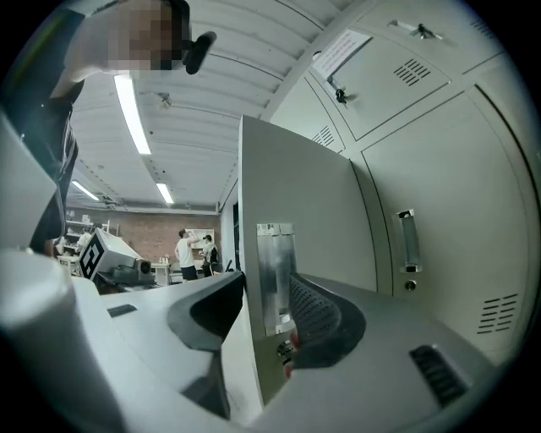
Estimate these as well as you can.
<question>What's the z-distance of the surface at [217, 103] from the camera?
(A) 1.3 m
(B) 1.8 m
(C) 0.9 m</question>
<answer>(A) 1.3 m</answer>
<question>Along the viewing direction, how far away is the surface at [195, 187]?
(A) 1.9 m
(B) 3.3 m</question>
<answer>(B) 3.3 m</answer>
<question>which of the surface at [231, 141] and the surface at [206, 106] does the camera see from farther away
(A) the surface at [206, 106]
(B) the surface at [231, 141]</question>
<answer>(B) the surface at [231, 141]</answer>
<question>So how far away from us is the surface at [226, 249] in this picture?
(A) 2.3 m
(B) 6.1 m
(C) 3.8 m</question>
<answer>(C) 3.8 m</answer>
